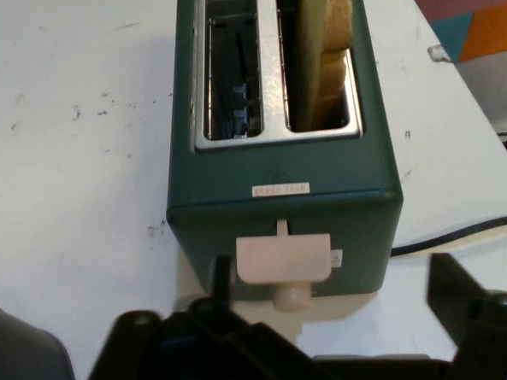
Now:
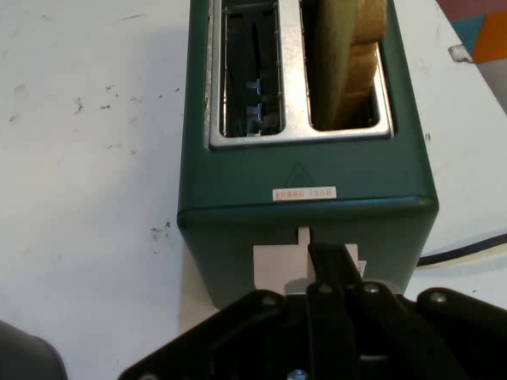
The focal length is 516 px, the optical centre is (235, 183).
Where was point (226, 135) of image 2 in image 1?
[211, 138]
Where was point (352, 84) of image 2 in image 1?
[324, 88]
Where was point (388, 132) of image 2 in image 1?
[357, 132]
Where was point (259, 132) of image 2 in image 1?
[245, 134]
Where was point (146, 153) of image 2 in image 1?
[141, 156]
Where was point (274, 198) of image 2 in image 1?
[254, 194]
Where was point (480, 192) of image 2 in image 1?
[456, 185]
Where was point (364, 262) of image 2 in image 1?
[340, 251]
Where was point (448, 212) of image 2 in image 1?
[426, 204]
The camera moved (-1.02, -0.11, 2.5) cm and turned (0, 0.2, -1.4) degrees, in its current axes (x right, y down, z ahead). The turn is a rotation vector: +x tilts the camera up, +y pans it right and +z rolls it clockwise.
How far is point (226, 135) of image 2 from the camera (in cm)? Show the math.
Match in image 1: (211, 138)
Lens distortion: small
With the camera's turn undone = (211, 138) rotated by (0, -0.2, 1.4) degrees = (210, 137)
Disparity in x = 210 - 226 = -16 px
Pixels from centre = 210 - 235 = -25 px
Depth = (focal length * move right - pixels from centre * move ahead) / disparity = (516 * (-1.02) - (-25) * 2.5) / (-16) = (-526.32 - (-62.5)) / (-16) = -463.82 / (-16) = 29.0 cm
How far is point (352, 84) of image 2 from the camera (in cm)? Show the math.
Match in image 1: (324, 88)
Lens distortion: small
With the camera's turn undone = (324, 88) rotated by (0, -0.2, 1.4) degrees = (324, 90)
Disparity in x = 324 - 352 = -28 px
Pixels from centre = 324 - 235 = 89 px
Depth = (focal length * move right - pixels from centre * move ahead) / disparity = (516 * (-1.02) - 89 * 2.5) / (-28) = (-526.32 - 222.5) / (-28) = -748.82 / (-28) = 26.7 cm
